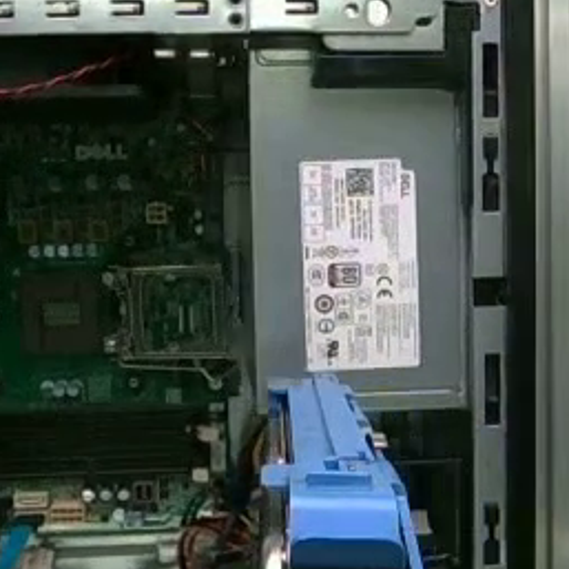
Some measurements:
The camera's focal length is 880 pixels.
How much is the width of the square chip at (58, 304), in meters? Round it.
0.04 meters
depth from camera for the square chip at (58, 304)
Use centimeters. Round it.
45 centimeters
